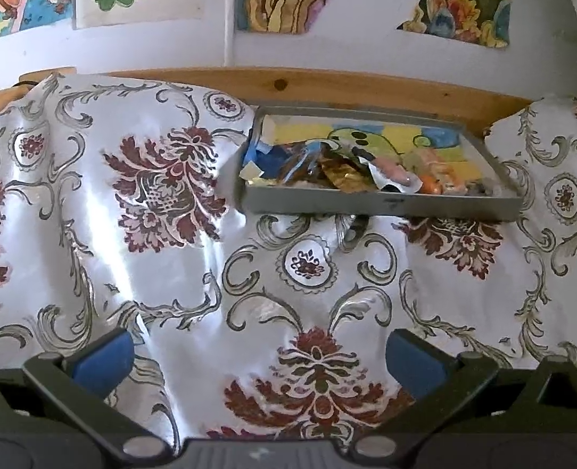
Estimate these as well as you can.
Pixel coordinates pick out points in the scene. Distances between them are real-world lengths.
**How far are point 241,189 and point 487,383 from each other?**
Approx. 16.4 inches.

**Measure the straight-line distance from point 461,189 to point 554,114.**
Approx. 10.2 inches.

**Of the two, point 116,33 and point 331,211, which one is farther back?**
Point 116,33.

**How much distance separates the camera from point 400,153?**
Approx. 23.2 inches.

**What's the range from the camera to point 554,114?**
Approx. 19.7 inches.

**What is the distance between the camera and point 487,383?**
Approx. 3.1 inches.

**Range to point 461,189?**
Approx. 17.5 inches.

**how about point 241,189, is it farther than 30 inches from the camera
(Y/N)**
N.

